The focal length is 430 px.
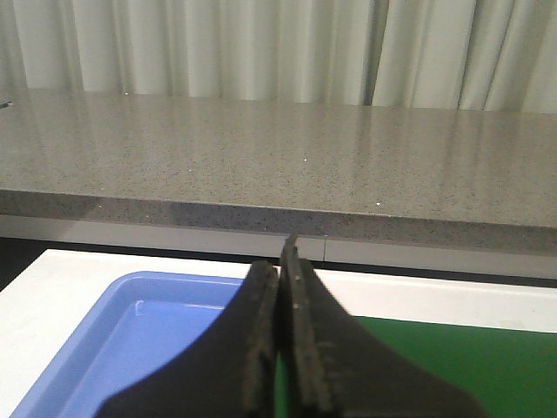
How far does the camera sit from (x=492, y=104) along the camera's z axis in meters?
1.108

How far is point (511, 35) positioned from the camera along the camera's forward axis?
1.021 m

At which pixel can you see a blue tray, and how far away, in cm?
[131,349], 47.4 cm

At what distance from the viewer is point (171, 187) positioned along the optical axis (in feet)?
2.109

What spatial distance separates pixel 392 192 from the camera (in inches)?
25.34

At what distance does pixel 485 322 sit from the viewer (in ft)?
1.735

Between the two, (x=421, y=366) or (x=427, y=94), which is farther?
(x=427, y=94)

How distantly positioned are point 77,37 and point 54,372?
3.196 ft

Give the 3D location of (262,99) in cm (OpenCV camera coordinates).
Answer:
(-4.6, -24.4, 115.9)

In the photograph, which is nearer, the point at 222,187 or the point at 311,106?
the point at 222,187

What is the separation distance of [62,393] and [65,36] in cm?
103.7

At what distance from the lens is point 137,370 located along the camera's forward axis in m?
0.448

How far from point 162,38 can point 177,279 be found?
2.669 feet

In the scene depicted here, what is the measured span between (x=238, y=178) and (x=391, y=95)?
24.40 inches

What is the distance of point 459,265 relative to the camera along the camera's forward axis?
1.967ft

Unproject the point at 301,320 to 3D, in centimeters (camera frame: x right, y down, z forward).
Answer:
(0.4, 2.5, 8.3)

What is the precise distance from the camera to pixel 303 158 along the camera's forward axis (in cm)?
76.8

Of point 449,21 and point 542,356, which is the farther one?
point 449,21
